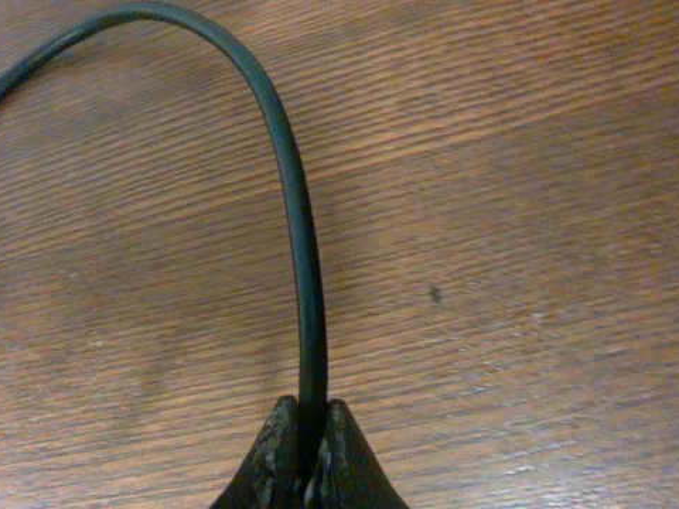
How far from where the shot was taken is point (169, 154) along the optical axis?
0.161 metres

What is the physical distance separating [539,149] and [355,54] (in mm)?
69

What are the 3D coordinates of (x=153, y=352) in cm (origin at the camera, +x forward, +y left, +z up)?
(15.4, 6.3, -3.4)

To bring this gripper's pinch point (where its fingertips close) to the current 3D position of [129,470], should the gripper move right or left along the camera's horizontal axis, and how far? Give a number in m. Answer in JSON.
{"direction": "left", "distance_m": 0.066}

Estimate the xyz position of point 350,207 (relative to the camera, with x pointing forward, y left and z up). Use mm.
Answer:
(153, -3, 16)

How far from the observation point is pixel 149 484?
14.9 centimetres

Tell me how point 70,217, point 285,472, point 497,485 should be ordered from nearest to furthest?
point 285,472 < point 497,485 < point 70,217

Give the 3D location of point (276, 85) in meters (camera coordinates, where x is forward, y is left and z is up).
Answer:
(0.160, 0.022, 0.059)

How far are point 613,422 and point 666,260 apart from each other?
2.00 inches

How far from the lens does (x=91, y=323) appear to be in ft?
0.515

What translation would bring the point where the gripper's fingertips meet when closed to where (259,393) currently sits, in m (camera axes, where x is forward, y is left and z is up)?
(0.054, 0.022, -0.011)

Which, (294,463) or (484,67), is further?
(484,67)

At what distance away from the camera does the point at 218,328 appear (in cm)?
15.2

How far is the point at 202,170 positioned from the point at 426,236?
0.263 ft

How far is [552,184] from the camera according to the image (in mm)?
147

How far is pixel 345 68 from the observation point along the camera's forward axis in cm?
15.8

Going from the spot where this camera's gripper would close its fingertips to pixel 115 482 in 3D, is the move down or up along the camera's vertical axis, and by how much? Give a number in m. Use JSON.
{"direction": "down", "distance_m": 0.042}

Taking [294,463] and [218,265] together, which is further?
[218,265]

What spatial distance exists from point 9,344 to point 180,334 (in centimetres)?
6.6

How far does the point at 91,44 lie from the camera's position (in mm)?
169

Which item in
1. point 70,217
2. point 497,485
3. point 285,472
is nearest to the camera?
point 285,472

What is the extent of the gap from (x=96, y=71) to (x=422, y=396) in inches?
6.48

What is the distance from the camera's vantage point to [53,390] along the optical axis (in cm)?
15.6

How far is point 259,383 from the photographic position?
149mm

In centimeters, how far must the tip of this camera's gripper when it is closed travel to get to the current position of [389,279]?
6.4

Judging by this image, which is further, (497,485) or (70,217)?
(70,217)
